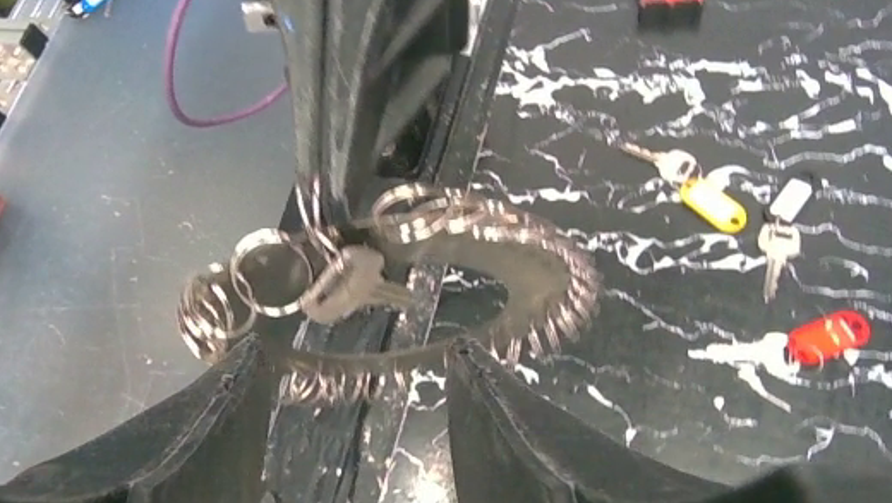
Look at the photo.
For the shortest reach from an image edge to the red key at (822, 340), should the arm enter from the right or left edge?
right
Pushed sideways the short way to the frame's border, which border does the yellow key at (704, 196) hit, right or left?
right
